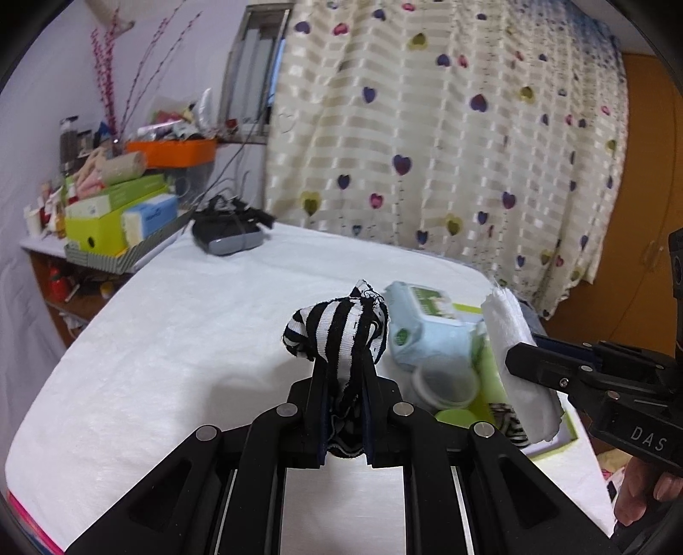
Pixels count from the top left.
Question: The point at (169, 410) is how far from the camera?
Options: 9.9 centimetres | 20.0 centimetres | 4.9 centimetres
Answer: 20.0 centimetres

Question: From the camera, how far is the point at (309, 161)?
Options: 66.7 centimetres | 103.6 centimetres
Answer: 66.7 centimetres

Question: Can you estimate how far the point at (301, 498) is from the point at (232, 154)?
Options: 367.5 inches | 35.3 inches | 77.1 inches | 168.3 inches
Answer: 35.3 inches

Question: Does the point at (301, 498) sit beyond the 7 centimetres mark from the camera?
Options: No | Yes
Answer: Yes

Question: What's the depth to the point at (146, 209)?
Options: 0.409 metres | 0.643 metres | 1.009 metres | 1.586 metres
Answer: 0.409 metres

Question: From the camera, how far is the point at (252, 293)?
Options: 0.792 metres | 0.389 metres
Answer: 0.389 metres

